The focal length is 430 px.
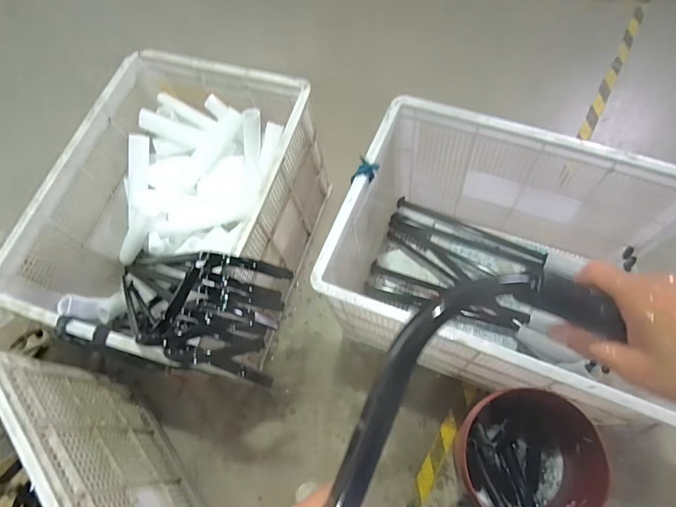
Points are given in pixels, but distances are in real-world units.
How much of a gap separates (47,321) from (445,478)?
3.674 ft

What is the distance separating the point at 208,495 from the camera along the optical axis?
52.51 inches

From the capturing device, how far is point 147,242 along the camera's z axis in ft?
4.538

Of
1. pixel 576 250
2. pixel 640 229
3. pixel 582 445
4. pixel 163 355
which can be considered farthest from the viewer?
pixel 576 250

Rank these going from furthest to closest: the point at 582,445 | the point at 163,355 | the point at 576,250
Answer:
1. the point at 576,250
2. the point at 582,445
3. the point at 163,355

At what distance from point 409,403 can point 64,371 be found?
948 millimetres

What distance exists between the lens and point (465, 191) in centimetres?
139.0

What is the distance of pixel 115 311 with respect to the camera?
148.1 centimetres

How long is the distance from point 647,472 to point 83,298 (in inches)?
68.77

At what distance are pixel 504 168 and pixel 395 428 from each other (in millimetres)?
843

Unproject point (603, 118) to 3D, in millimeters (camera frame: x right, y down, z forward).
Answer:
(1058, -537, 1687)

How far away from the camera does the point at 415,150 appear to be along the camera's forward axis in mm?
1309

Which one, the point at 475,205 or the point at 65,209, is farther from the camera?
the point at 475,205

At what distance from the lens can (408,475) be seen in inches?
49.95

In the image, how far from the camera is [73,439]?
37.80 inches

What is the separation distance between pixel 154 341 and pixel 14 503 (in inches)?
31.81

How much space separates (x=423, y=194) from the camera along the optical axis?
1502mm

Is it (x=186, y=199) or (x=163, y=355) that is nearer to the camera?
(x=163, y=355)

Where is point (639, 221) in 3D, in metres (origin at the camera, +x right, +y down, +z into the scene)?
(0.846, -0.091, 1.179)

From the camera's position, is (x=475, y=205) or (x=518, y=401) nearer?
(x=518, y=401)

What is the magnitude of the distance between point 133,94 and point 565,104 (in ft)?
5.519

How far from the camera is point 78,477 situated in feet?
2.878

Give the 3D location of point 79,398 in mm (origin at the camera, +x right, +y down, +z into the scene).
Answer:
(-636, 358, 1100)
